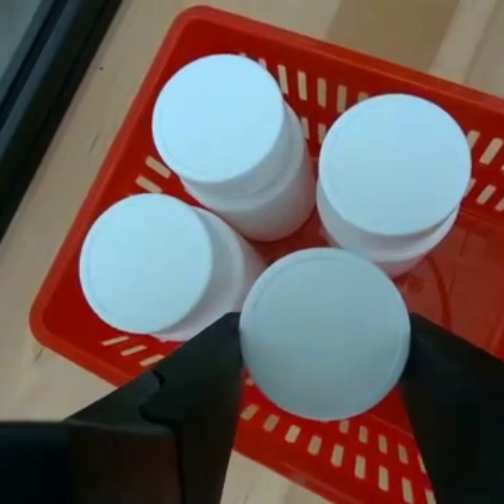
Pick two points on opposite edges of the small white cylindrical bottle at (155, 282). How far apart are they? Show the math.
Real span ≈ 3.2 cm
Endpoints: (126, 330), (201, 208)
Apparent span = √((201 − 126)² + (330 − 208)²) = 143 px
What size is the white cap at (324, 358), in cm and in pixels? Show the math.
Real span ≈ 3.5 cm
Endpoints: (324, 248), (324, 419)
Apparent span = 419 − 248 = 171 px
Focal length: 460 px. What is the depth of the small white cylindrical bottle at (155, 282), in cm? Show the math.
Depth = focal length × real span / apparent span = 460 × 3.2 / 143 = 10.3 cm
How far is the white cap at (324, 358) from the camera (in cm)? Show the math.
Depth = focal length × real span / apparent span = 460 × 3.5 / 171 = 9.4 cm
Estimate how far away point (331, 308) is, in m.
0.094
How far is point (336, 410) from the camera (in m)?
0.092
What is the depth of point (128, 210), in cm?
10.7
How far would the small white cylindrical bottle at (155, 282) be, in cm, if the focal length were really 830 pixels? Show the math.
Depth = focal length × real span / apparent span = 830 × 3.2 / 143 = 18.6 cm
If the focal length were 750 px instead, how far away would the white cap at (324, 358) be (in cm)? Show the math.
Depth = focal length × real span / apparent span = 750 × 3.5 / 171 = 15.4 cm
